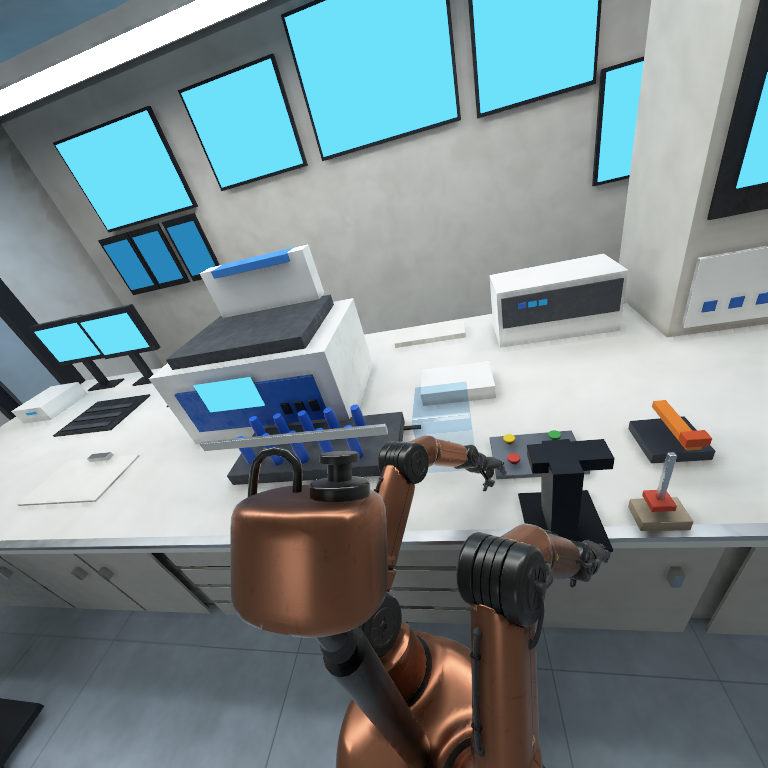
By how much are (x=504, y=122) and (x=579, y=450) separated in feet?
11.332

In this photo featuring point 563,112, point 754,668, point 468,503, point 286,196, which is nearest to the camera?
point 468,503

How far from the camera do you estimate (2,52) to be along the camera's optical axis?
8.774ft

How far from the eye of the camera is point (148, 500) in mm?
1582

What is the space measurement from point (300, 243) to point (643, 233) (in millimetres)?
3306

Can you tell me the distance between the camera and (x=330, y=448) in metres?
1.396

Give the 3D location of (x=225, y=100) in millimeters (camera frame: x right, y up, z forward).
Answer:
(-1489, 2663, 3267)

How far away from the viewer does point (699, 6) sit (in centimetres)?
122.0

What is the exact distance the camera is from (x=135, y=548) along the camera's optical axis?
1.384 metres

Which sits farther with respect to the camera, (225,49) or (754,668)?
(225,49)

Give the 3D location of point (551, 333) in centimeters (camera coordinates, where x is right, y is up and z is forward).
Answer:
(90.0, 27.1, 186.8)

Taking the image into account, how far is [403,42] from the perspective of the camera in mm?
2888

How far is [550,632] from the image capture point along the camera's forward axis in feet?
5.225

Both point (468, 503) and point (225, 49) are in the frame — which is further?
point (225, 49)

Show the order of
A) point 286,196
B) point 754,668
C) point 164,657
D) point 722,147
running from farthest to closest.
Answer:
point 286,196 > point 164,657 > point 754,668 > point 722,147

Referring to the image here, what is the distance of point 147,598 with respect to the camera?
1988mm

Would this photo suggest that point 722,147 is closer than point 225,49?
Yes

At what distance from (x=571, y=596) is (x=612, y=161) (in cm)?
361.5

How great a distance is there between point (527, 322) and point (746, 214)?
34.65 inches

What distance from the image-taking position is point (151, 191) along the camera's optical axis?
381.6 centimetres

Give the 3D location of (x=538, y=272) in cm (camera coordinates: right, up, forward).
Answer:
(83.7, 60.4, 188.4)

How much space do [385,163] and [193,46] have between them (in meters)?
1.956

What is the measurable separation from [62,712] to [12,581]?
83.6cm
